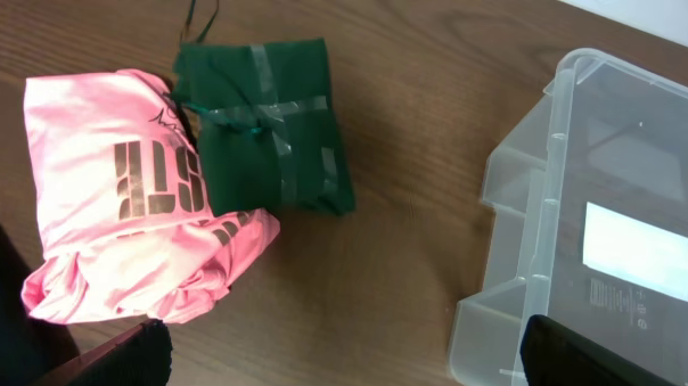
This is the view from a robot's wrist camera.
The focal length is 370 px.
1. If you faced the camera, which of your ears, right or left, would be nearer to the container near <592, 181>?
left
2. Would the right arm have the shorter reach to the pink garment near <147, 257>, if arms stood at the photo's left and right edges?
no
